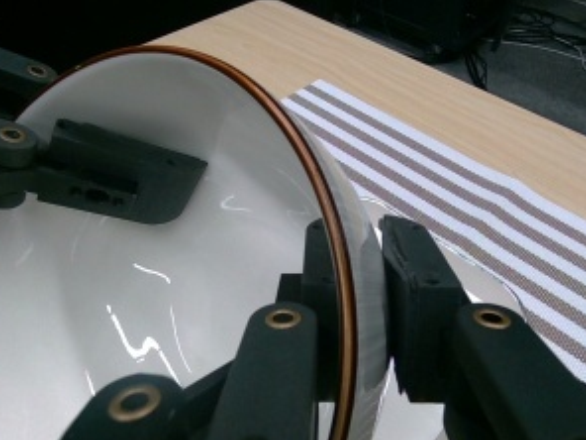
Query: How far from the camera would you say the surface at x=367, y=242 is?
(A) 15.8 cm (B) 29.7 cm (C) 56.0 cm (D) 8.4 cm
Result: D
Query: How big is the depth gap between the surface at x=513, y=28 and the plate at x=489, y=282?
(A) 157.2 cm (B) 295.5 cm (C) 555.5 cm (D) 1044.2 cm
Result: A
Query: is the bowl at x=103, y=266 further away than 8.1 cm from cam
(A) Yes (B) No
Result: A
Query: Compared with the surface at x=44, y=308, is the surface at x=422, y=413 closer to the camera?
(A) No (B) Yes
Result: A
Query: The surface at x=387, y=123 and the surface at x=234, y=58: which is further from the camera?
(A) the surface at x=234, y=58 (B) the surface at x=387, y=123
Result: A
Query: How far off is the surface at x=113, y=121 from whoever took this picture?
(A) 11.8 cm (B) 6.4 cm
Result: A
